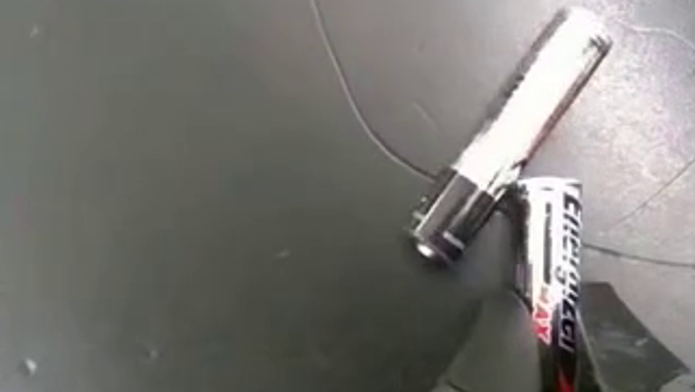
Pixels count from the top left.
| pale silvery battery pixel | (509,128) |
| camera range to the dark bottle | not in this picture |
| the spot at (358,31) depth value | 10.1 cm |
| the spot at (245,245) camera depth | 10.1 cm |
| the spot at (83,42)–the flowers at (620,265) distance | flowers not found |
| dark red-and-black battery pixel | (553,280) |
